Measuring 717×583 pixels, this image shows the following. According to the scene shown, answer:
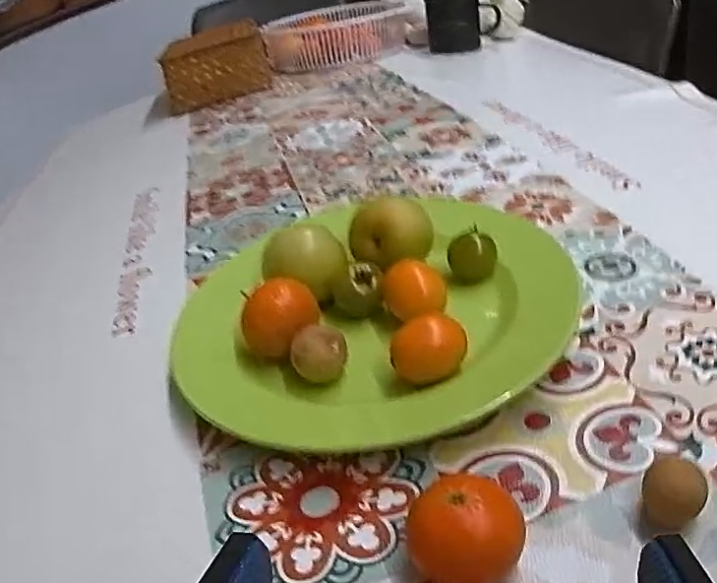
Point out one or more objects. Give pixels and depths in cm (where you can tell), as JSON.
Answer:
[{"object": "green plate", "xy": [519, 315], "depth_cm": 29.0}, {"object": "small brown fruit", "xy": [674, 491], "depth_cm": 18.0}, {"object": "wicker box", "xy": [215, 65], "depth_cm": 83.3}, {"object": "white wire basket", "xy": [328, 32]}, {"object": "black mug", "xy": [455, 20], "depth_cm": 85.9}]

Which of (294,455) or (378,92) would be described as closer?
(294,455)

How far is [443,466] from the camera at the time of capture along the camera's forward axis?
0.236 meters

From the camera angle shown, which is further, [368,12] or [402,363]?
[368,12]

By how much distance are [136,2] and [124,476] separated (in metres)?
1.792

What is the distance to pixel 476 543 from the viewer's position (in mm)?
173

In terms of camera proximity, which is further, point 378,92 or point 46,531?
point 378,92

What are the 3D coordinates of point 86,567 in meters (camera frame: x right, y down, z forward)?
(-0.124, 0.113, 0.225)

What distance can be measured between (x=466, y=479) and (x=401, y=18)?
919mm

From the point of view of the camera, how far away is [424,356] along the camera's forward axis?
0.259 meters

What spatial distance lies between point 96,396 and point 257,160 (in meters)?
0.333

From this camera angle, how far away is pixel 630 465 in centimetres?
21.6

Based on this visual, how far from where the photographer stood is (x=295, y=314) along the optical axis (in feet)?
0.953

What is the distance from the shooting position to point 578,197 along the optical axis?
414 millimetres

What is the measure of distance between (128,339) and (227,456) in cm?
14.2

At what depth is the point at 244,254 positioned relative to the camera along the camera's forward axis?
0.381m

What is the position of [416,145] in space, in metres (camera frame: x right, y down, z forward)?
(0.050, -0.136, 0.548)

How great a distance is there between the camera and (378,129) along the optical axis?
606 millimetres
